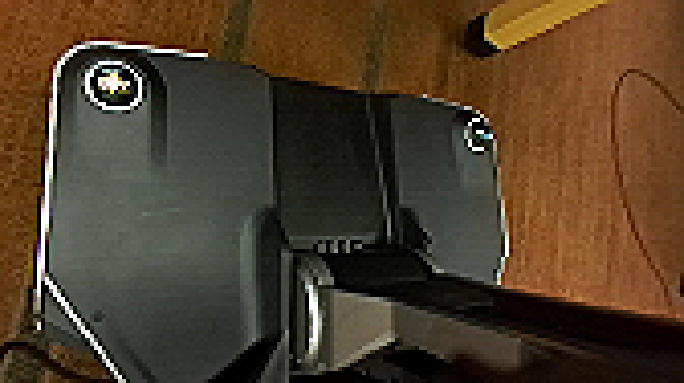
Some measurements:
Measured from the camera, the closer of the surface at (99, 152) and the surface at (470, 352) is the surface at (470, 352).
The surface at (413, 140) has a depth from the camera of 576 mm.
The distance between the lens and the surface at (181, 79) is 422 mm.
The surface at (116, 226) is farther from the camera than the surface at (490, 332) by 165 mm.
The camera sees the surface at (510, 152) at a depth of 1135 mm.
